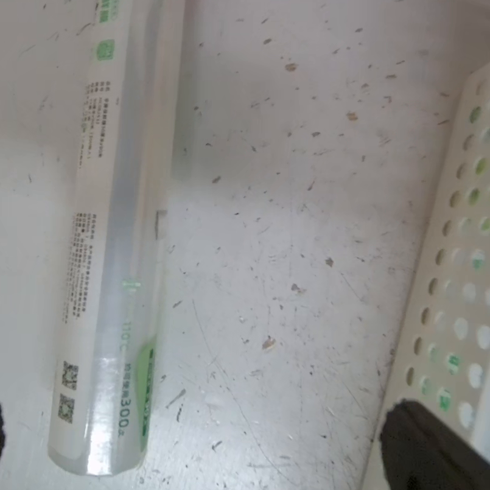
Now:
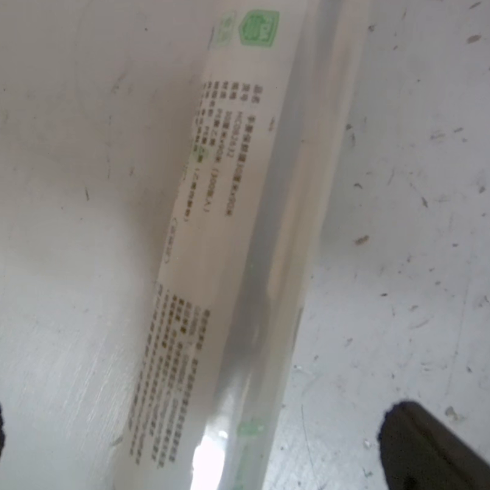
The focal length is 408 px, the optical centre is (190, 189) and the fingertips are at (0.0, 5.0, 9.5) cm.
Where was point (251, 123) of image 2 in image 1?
[106, 102]
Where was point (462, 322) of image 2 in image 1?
[292, 224]
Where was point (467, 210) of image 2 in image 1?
[282, 149]
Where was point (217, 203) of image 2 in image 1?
[94, 151]
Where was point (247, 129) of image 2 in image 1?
[105, 106]
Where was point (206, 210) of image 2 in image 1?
[89, 158]
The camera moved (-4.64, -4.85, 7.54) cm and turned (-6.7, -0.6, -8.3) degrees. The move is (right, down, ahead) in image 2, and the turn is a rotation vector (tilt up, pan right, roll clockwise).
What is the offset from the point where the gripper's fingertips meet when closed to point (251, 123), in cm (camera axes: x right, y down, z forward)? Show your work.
Same point in image 1: (106, 102)
Lens distortion: small
Corrected for the turn = (106, 102) rotated by (6.7, 0.6, 8.3) degrees = (125, 40)
Shift in x = 125 - 251 = -126 px
Pixels from centre = 125 - 190 = -65 px
Depth = (focal length * move right - pixels from centre * move ahead) / shift = (408 * (-4.64) - (-65) * 7.54) / (-126) = (-1893.12 - (-490.1)) / (-126) = -1403.02 / (-126) = 11.1 cm
Right of the camera = (x - centre x) * depth / focal length = (251 - 190) * 11.1 / 408 = 1.7 cm
Down from the camera = (y - centre y) * depth / focal length = (123 - 189) * 11.1 / 408 = -1.8 cm
From the fingertips = (right, down, depth) - fingertips = (1.7, -1.8, 11.1) - (0.0, 5.0, 9.5) = (1.7, -6.8, 1.6) cm
Is that point where the fingertips would close? no
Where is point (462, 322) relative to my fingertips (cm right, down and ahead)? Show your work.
Same point in image 1: (292, 224)
Lens distortion: small
Corrected for the turn = (292, 224) rotated by (6.7, 0.6, 8.3) degrees = (293, 191)
Shift in x = 293 - 462 = -169 px
Pixels from centre = 293 - 190 = 103 px
Depth = (focal length * move right - pixels from centre * move ahead) / shift = (408 * (-4.64) - 103 * 7.54) / (-169) = (-1893.12 - 776.62) / (-169) = -2669.74 / (-169) = 15.8 cm
Right of the camera: about 10.5 cm
Down from the camera: about 4.8 cm
From the fingertips = (right, down, depth) - fingertips = (10.5, 4.8, 15.8) - (0.0, 5.0, 9.5) = (10.5, -0.2, 6.3) cm
Is that point where the fingertips would close? no
